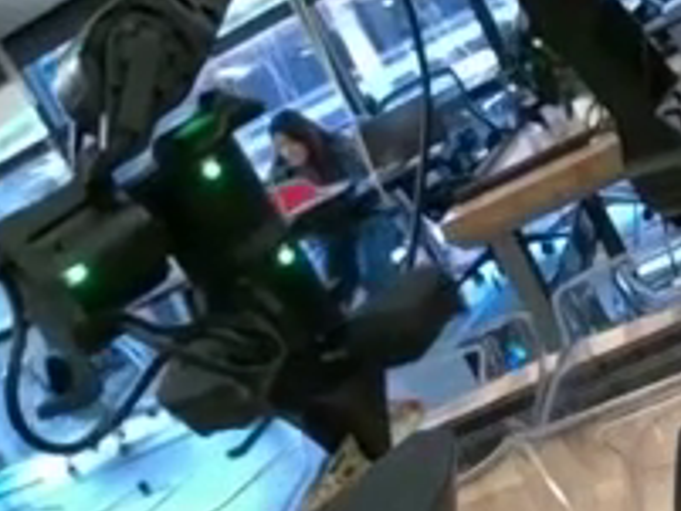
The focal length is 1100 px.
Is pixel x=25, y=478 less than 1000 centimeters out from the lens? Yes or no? yes
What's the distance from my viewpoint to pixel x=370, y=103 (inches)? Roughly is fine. about 175 inches
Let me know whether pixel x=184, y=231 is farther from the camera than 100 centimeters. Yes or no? no
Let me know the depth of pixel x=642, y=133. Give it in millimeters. about 688 millimeters
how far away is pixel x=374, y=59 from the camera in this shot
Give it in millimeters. about 4408 millimeters
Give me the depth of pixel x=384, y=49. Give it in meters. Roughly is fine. about 4.40 meters
